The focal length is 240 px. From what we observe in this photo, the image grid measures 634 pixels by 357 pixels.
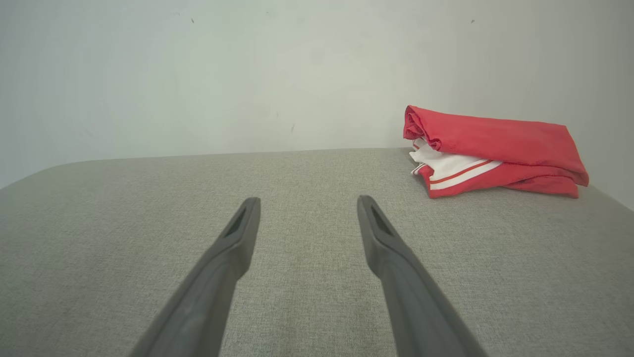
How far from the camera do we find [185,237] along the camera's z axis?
25.4 centimetres

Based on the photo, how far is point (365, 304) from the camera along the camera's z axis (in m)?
0.186

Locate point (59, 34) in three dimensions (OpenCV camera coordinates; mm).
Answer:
(-618, -385, 532)

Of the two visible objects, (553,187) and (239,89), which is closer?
(553,187)

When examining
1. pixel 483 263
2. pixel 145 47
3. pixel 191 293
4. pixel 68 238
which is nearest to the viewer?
pixel 191 293

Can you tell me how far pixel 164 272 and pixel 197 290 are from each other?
193mm

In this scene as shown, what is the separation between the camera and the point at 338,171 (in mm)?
362

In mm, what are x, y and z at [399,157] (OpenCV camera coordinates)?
(134, -64, 400)

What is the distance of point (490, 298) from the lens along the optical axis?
0.184m

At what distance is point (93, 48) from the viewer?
54.4cm

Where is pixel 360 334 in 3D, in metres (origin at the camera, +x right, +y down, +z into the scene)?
(0.029, 0.097, 0.169)

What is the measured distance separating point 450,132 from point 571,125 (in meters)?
0.478

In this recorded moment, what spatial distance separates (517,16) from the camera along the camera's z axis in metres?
0.458

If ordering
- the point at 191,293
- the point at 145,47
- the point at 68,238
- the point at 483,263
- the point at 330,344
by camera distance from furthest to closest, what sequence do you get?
1. the point at 145,47
2. the point at 68,238
3. the point at 483,263
4. the point at 330,344
5. the point at 191,293

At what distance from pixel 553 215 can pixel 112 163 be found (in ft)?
2.268

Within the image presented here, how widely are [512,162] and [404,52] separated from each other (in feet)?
1.133

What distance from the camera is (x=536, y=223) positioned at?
247mm

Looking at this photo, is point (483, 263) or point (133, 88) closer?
point (483, 263)

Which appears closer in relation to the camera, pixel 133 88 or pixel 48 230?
pixel 48 230

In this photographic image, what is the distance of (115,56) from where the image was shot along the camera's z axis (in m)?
0.551

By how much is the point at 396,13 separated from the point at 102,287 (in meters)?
0.627

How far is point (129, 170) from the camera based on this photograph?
0.415 metres

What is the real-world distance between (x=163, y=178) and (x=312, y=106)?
1.184 feet
